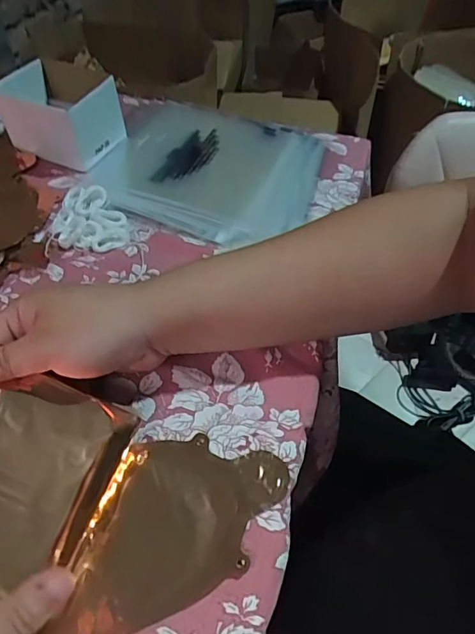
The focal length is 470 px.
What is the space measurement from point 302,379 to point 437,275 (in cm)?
13.5

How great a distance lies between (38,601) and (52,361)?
141 millimetres

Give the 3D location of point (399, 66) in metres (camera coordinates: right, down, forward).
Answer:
(0.416, -0.644, 1.197)

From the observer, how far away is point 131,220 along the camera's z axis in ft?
1.683

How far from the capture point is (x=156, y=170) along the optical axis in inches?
21.65

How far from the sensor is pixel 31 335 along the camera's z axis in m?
0.313

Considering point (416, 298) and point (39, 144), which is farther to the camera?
point (39, 144)

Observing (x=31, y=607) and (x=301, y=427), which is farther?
(x=301, y=427)

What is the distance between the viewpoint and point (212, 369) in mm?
404

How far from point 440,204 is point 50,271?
1.187 feet

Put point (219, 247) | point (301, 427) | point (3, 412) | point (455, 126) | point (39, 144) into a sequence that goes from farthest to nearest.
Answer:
point (455, 126) → point (39, 144) → point (219, 247) → point (301, 427) → point (3, 412)

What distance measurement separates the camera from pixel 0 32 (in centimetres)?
129.1

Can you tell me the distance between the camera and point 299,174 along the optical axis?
1.853 feet

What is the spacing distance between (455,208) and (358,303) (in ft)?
0.323

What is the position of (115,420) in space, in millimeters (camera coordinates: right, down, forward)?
(-88, 74, 335)

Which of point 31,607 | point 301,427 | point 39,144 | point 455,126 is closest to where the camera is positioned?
point 31,607

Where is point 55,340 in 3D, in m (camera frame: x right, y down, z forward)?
(-0.122, 0.016, 0.312)

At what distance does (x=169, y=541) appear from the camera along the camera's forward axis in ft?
1.041

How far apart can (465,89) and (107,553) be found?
1.622 m

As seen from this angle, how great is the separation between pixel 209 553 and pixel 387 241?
0.837 ft

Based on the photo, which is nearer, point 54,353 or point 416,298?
point 54,353

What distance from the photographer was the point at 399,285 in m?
0.346

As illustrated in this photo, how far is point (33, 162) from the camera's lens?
1.915ft
